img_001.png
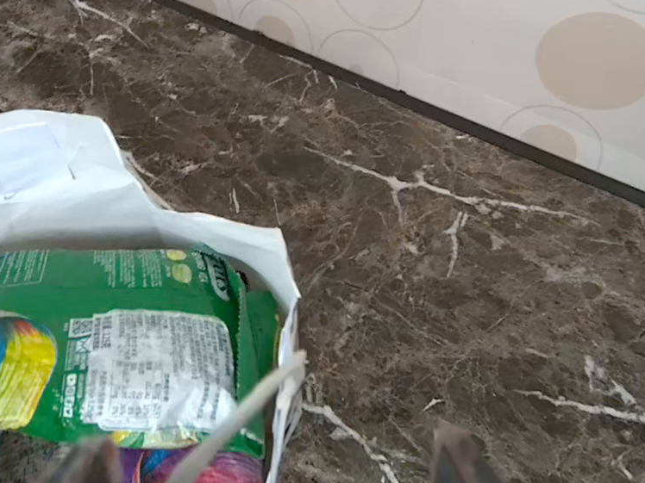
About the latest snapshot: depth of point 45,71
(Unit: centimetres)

61.1

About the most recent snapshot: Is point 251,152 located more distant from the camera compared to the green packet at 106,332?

yes

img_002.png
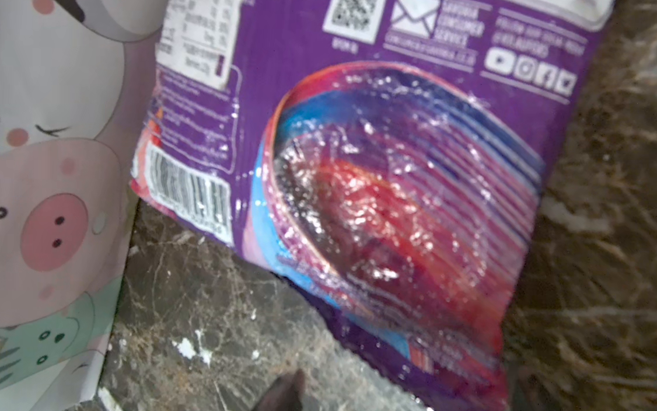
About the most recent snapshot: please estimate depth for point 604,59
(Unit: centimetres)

7.5

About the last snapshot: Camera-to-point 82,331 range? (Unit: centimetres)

20.1

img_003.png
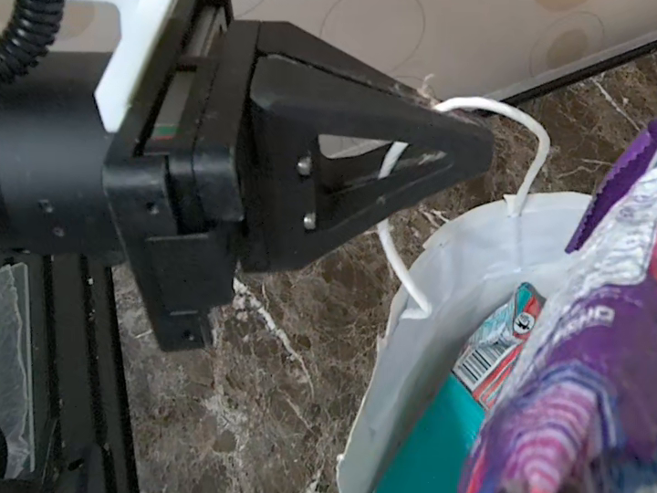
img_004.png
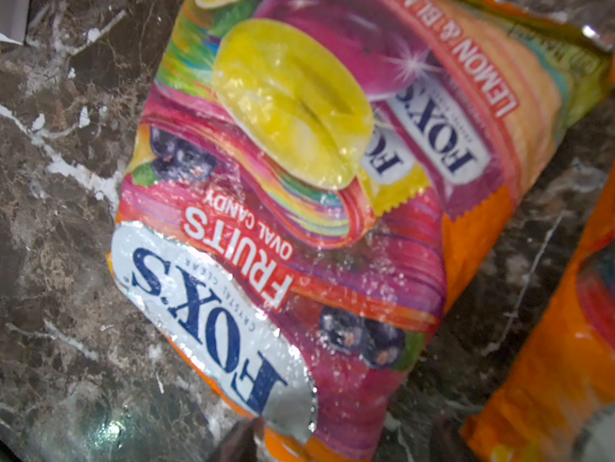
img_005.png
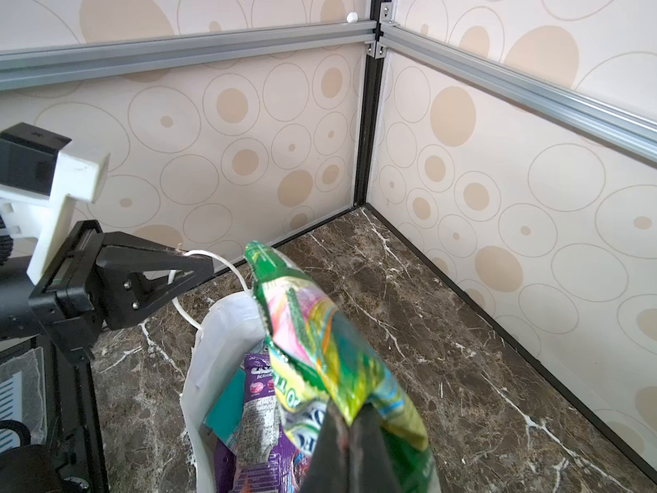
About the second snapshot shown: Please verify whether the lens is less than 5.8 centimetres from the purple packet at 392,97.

no

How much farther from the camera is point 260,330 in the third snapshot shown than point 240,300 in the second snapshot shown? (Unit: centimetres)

42.6

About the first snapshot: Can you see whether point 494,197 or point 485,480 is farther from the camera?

point 494,197

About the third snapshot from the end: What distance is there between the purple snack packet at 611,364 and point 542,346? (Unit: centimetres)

1.6

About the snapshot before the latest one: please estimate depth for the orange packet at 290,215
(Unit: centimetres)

9.2

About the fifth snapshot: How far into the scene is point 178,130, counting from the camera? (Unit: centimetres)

50.1

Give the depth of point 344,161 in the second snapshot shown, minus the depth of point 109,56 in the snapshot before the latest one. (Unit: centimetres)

-9.6

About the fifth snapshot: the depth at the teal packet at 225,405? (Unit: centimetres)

33.7

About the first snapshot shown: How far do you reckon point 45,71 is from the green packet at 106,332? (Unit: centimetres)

47.3

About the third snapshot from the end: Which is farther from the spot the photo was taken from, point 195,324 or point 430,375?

point 430,375

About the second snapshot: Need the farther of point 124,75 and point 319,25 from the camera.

point 124,75

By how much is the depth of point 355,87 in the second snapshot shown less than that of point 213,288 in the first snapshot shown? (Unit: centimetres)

20.7

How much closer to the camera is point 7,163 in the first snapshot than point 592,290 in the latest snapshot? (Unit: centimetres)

16.2

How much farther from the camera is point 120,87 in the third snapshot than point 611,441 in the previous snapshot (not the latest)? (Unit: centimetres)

11.5

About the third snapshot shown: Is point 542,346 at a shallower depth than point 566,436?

no

